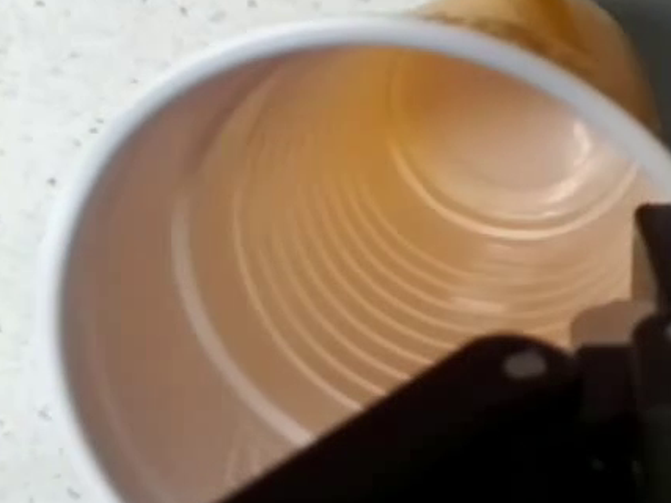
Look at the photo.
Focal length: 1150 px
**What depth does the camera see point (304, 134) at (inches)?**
Approx. 8.6in.

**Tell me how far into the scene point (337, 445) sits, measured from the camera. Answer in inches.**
Approx. 4.4in.

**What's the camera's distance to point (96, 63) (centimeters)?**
Approx. 31.8cm.

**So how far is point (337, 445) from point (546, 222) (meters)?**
Approx. 0.153m.

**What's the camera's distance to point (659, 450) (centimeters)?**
Approx. 9.9cm.

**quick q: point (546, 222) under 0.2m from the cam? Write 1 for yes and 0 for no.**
0

